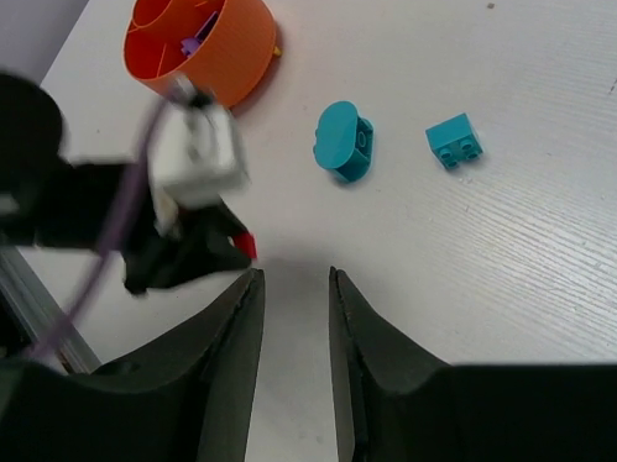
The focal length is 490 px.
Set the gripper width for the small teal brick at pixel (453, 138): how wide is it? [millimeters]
Approx. 32 millimeters.
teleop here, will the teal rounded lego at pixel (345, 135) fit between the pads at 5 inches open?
Yes.
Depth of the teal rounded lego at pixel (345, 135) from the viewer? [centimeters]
Approx. 40.2 centimeters.
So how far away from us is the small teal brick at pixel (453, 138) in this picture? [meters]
Approx. 0.350 meters.
